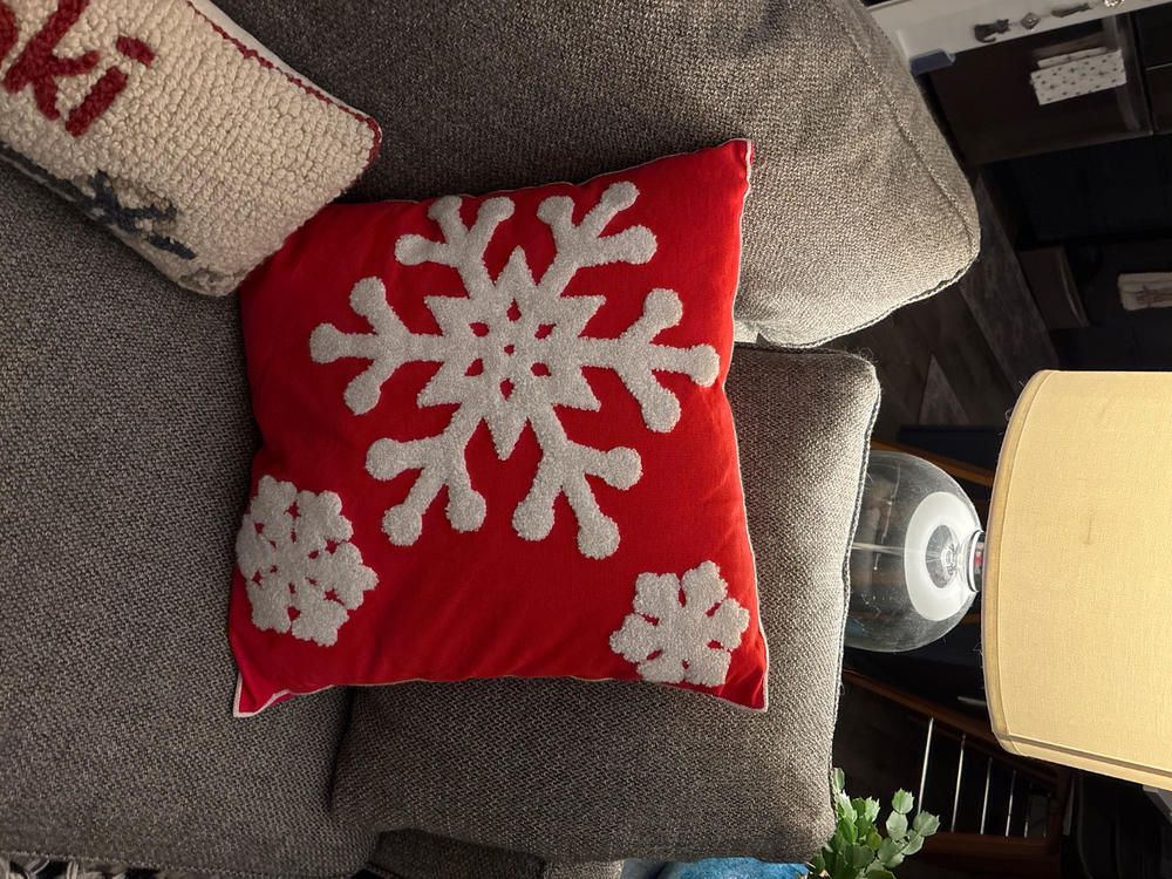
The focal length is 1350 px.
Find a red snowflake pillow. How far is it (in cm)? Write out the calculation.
Pixel: (502, 441)
Opposite edges: (239, 713), (750, 150)
Size in the image = √((750 - 239)² + (713 - 150)²) = 760 px
Real size ≈ 61.1 cm
Depth = focal length × real size / size in the image = 1350 × 61.1 / 760 = 108.5 cm
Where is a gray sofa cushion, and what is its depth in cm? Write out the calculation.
Pixel: (648, 729)
Opposite edges: (475, 842), (873, 410)
Size in the image = √((873 - 475)² + (842 - 410)²) = 587 px
Real size ≈ 51.6 cm
Depth = focal length × real size / size in the image = 1350 × 51.6 / 587 = 118.7 cm
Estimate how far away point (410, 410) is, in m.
1.076
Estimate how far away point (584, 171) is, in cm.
115.8
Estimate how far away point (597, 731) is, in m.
1.161
